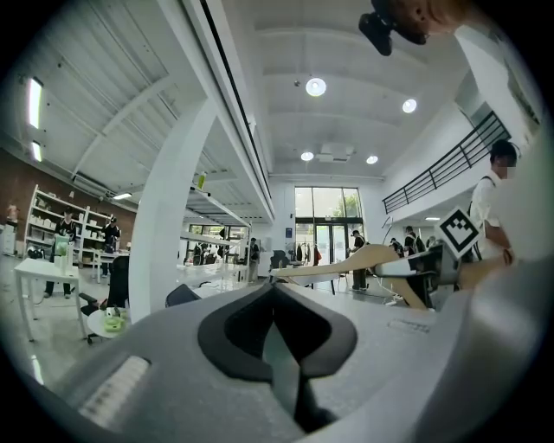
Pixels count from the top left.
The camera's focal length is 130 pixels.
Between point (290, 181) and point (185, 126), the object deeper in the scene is point (290, 181).
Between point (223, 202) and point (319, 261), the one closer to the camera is point (223, 202).
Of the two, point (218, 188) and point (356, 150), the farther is point (356, 150).
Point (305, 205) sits 6.35 meters from the camera.
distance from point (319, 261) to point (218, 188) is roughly 5.02 meters
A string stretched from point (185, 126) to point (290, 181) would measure 6.18 meters.
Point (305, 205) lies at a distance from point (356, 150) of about 3.71 meters.
